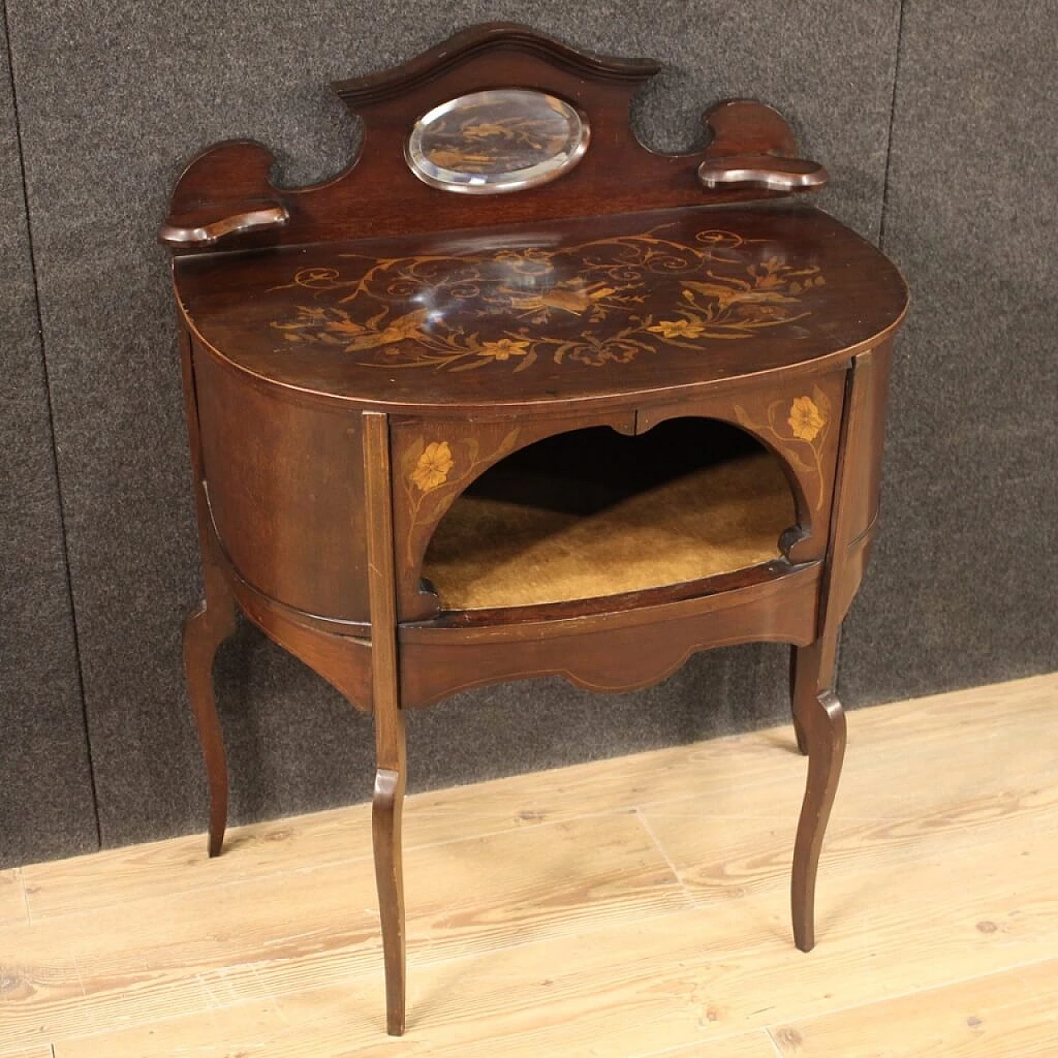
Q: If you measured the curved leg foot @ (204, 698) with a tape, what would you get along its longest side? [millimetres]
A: 317 mm
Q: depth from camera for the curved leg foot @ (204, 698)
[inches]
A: 107.8 in
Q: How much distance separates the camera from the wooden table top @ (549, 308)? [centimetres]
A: 238.2 cm
